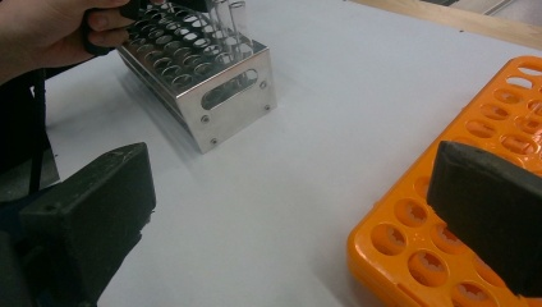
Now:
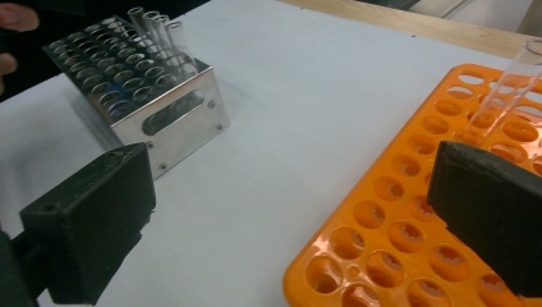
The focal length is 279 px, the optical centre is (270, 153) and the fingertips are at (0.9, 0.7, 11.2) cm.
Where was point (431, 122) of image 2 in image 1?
[489, 109]
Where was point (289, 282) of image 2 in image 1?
[355, 243]
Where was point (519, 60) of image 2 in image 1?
out of view
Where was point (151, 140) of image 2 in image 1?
[207, 114]
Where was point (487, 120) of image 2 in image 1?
out of view
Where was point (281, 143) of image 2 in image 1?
[328, 126]
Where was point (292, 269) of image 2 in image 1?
[356, 232]
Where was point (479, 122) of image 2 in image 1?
[540, 111]
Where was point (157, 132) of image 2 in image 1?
[213, 107]
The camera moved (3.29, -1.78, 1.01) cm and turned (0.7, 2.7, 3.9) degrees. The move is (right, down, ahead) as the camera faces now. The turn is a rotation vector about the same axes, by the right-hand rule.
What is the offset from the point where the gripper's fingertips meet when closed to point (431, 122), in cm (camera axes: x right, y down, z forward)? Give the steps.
Match in image 1: (489, 109)
Lens distortion: small
Corrected for the turn = (489, 109) rotated by (-0.7, -2.7, -3.9) degrees = (465, 100)
Disparity in x = 465 - 431 = 34 px
Pixels from centre = 465 - 270 = 195 px
Depth = (focal length × move right - pixels from centre × move ahead) / disparity = (279 × 3.29 - 195 × 1.01) / 34 = (917.91 - 196.95) / 34 = 720.96 / 34 = 21.2 cm
Right of the camera = (x - centre x) × depth / focal length = (431 - 270) × 21.2 / 279 = 12.2 cm
Down from the camera = (y - centre y) × depth / focal length = (122 - 153) × 21.2 / 279 = -2.4 cm
From the fingertips = (right, down, depth) - fingertips = (12.2, -2.4, 21.2) - (0.9, 0.7, 11.2) = (11.3, -3.1, 10.0) cm
Would closing now pinch that exact spot? no
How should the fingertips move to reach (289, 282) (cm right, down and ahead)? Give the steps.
Match in image 1: (355, 243)
Lens distortion: small
Corrected for the turn = (355, 243) rotated by (-0.7, -2.7, -3.9) degrees = (347, 240)
Disparity in x = 347 - 289 = 58 px
Pixels from centre = 347 - 270 = 77 px
Depth = (focal length × move right - pixels from centre × move ahead) / disparity = (279 × 3.29 - 77 × 1.01) / 58 = (917.91 - 77.77) / 58 = 840.14 / 58 = 14.5 cm
Right of the camera = (x - centre x) × depth / focal length = (289 - 270) × 14.5 / 279 = 1.0 cm
Down from the camera = (y - centre y) × depth / focal length = (282 - 153) × 14.5 / 279 = 6.7 cm
From the fingertips = (right, down, depth) - fingertips = (1.0, 6.7, 14.5) - (0.9, 0.7, 11.2) = (0.1, 6.0, 3.3) cm
Would closing now pinch that exact spot? no
